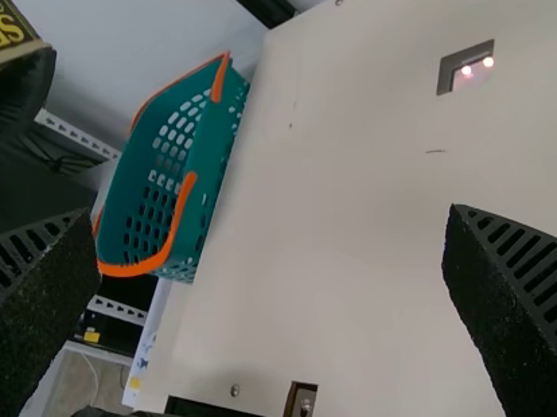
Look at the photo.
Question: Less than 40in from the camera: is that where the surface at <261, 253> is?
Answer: Yes.

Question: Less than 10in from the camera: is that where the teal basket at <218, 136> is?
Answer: No.

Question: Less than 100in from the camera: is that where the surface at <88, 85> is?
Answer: Yes.

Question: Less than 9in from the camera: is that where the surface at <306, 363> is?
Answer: No.

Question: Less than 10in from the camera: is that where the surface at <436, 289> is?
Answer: No.

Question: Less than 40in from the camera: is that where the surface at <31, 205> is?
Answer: No.

